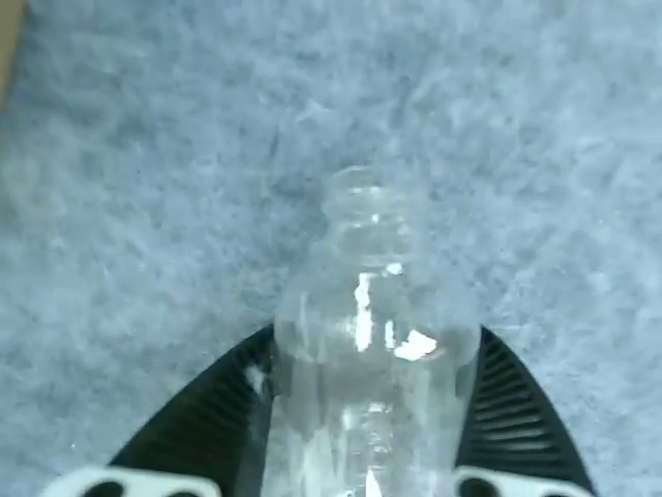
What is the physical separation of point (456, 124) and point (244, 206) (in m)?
0.05

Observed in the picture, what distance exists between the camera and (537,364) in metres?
0.12

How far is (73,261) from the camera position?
11.6 cm

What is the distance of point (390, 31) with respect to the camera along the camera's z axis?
0.288ft

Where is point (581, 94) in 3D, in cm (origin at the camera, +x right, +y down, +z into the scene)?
(4.6, -3.0, 9.0)

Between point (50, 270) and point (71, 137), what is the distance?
3.7 cm

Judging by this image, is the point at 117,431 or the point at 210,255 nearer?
the point at 210,255

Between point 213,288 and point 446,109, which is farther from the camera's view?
point 213,288

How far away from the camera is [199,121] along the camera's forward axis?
98 millimetres

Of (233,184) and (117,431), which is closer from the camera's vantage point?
(233,184)

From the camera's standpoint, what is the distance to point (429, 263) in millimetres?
105

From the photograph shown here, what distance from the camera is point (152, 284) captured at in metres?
0.12

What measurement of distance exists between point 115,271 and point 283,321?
44 mm

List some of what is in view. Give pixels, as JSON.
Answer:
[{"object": "clear bottle", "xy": [371, 300]}]

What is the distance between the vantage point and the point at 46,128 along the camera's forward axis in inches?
3.95

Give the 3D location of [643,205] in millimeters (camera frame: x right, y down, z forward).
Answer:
(64, -9, 100)

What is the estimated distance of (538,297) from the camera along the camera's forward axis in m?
0.11

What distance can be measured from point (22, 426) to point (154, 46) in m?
0.13
